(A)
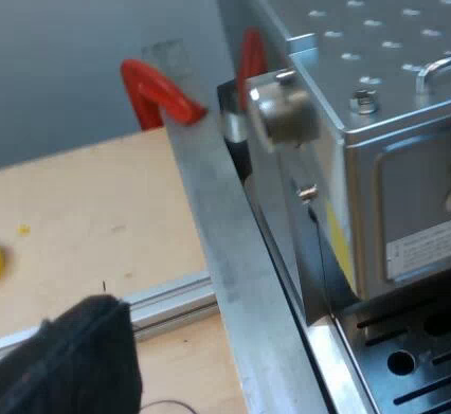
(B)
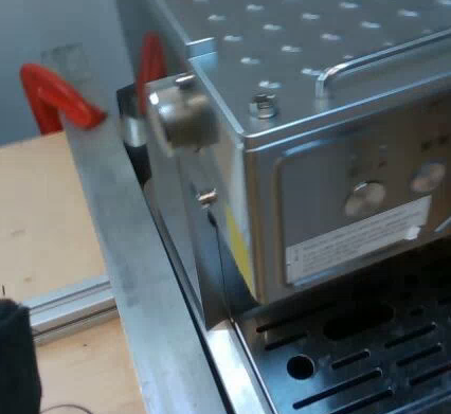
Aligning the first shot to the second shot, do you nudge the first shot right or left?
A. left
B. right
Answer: A
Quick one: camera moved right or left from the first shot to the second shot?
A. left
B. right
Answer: B
